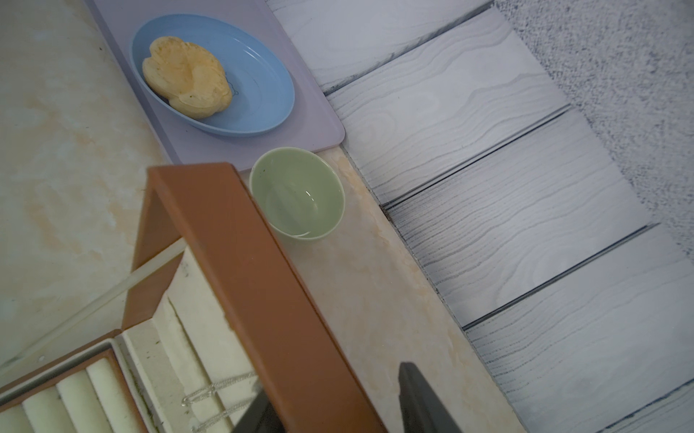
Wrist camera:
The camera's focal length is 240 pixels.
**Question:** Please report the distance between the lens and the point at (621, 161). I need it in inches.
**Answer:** The camera is 12.6 in from the point at (621, 161).

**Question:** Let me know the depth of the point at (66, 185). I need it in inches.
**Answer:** Close to 9.3 in.

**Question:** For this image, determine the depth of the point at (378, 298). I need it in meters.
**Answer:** Looks like 0.340 m.

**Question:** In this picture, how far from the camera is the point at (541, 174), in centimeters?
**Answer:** Close to 34.1 cm.

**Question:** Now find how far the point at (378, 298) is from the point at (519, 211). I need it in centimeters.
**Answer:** Approximately 23.3 cm.

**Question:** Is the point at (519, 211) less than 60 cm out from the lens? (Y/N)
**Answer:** Y.

